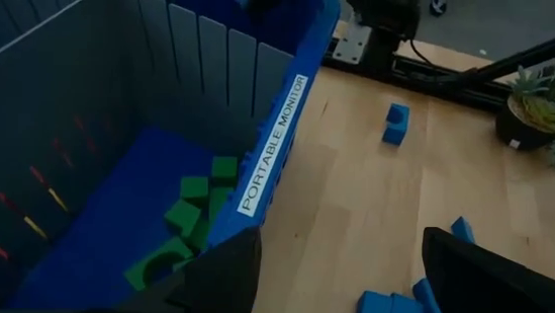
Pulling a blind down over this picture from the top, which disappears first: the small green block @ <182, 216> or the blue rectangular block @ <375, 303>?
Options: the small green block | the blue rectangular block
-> the small green block
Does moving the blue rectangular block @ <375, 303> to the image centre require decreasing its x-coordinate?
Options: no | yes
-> yes
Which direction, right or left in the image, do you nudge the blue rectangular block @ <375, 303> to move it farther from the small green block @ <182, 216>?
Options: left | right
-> right
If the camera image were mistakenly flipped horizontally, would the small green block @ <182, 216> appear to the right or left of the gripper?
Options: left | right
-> right
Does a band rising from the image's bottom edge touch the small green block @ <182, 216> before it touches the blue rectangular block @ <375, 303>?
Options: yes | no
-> no
